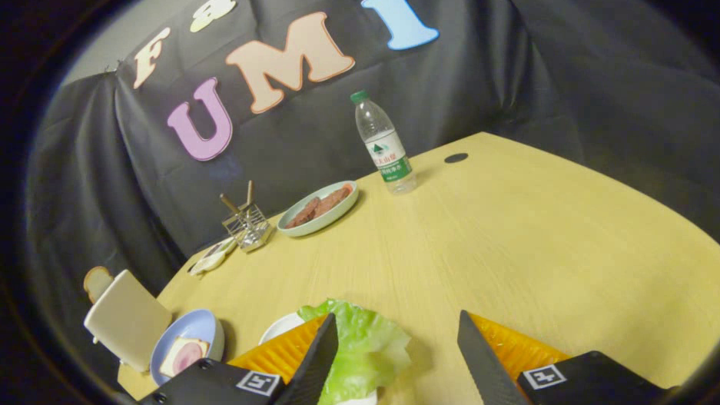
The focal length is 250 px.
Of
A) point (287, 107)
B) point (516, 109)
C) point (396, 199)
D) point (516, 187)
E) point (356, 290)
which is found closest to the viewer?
point (356, 290)

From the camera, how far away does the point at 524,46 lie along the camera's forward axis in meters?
0.545

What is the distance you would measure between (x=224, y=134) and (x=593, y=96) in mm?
1253

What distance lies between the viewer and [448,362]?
14.2 centimetres

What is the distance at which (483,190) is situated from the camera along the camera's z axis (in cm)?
36.2

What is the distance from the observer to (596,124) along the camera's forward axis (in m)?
0.481

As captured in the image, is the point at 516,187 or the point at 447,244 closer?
the point at 447,244

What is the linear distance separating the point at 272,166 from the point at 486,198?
0.740m

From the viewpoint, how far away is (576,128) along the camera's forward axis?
22.90 inches

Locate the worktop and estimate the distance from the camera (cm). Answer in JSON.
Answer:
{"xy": [532, 257], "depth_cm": 19.6}

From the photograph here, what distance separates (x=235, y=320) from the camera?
32.8 centimetres

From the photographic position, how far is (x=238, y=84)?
2.427ft

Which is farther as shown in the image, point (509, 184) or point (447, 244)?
point (509, 184)

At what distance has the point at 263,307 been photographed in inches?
13.05

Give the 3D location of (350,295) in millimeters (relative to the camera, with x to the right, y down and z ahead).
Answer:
(-15, 124, 277)

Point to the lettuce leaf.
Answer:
[366, 349]

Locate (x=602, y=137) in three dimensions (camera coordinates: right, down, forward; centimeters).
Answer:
(72.8, -26.2, 47.8)

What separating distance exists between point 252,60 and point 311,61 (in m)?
0.231

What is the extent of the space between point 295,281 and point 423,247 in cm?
20.6

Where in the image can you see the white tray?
[355, 404]
